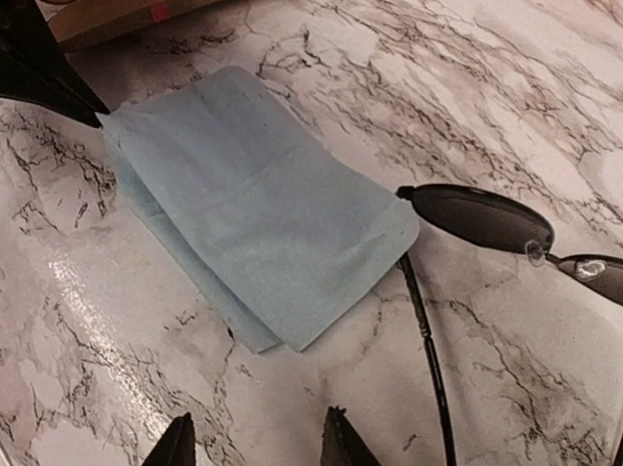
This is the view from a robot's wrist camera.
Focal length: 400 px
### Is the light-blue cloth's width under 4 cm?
No

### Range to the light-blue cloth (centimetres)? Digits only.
15.3

